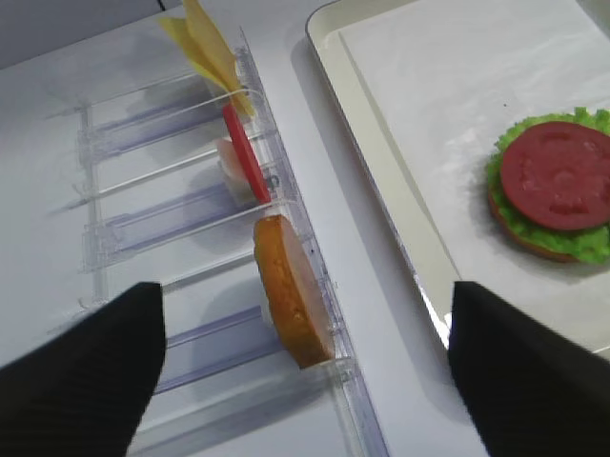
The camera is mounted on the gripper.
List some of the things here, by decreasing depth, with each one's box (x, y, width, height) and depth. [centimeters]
1. white paper sheet: [341, 0, 269, 350], 40.7 cm
2. yellow cheese slice: [160, 0, 94, 115], 38.0 cm
3. white tray: [308, 0, 302, 358], 33.2 cm
4. red tomato slice: [223, 104, 48, 100], 32.1 cm
5. red tomato slice: [500, 122, 110, 108], 31.8 cm
6. brown bread bun: [488, 189, 91, 74], 31.4 cm
7. green lettuce leaf: [487, 108, 123, 156], 30.2 cm
8. brown bread bun: [254, 215, 81, 153], 24.2 cm

